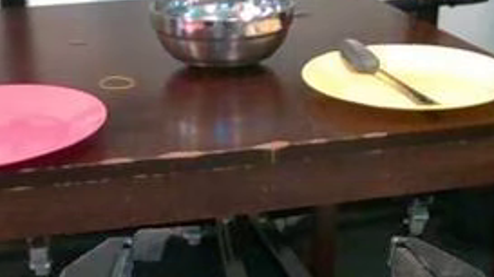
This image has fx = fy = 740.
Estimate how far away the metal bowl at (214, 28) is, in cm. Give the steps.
Physical size ≈ 14.6 cm
Opposite edges: (152, 28), (290, 28)
Size in pixels = 290 − 152 = 138 px
Distance from the camera = focal length × physical size ÷ size in pixels = 740 × 14.6 ÷ 138 = 78.3 cm
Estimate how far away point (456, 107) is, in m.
0.627
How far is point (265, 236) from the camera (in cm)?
141.3
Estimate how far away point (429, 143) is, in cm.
62.7
